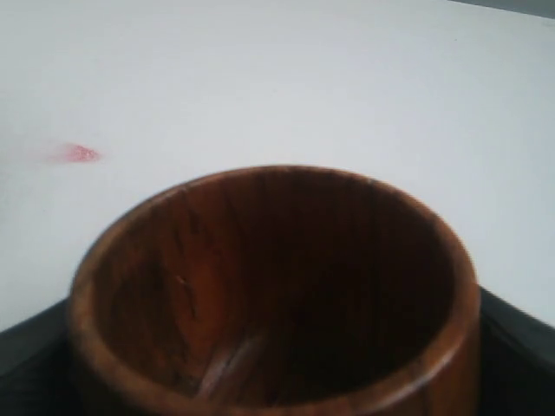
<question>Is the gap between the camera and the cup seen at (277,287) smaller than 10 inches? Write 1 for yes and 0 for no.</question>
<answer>1</answer>
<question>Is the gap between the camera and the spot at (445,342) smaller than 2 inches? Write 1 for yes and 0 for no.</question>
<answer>0</answer>
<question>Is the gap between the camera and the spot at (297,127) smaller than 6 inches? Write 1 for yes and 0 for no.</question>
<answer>0</answer>
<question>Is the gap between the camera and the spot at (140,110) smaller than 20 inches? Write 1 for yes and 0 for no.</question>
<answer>1</answer>
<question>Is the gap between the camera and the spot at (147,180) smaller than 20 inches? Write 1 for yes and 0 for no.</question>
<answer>1</answer>
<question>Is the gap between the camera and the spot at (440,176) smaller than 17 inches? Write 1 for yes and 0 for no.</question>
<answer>1</answer>
